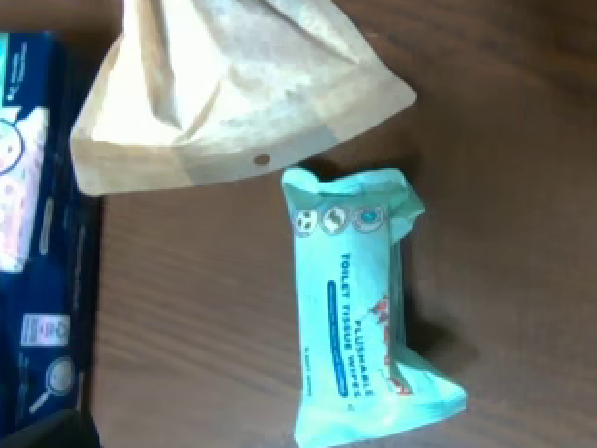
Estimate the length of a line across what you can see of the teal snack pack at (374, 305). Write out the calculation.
Real size ≈ 11.5 cm
Edge pixels: (368, 173), (380, 435)
Size in pixels = √((380 - 368)² + (435 - 173)²) = 262 px
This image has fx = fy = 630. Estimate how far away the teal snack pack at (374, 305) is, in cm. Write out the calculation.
Distance from the camera = focal length × real size / size in pixels = 630 × 11.5 / 262 = 27.7 cm
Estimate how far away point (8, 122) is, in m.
0.278
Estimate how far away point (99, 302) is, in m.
0.320
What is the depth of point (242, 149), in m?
0.293
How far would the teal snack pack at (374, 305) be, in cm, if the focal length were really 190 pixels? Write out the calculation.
Distance from the camera = focal length × real size / size in pixels = 190 × 11.5 / 262 = 8.3 cm
